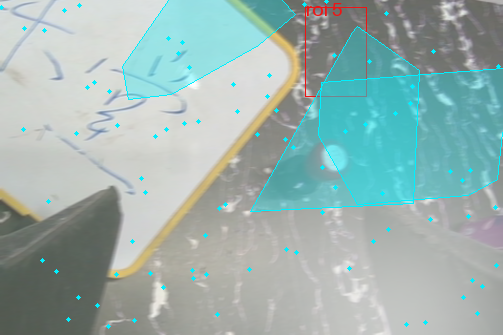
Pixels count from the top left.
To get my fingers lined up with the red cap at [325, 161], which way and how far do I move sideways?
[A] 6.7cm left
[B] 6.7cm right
B
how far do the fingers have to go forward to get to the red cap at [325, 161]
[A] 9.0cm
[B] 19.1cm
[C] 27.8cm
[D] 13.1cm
D
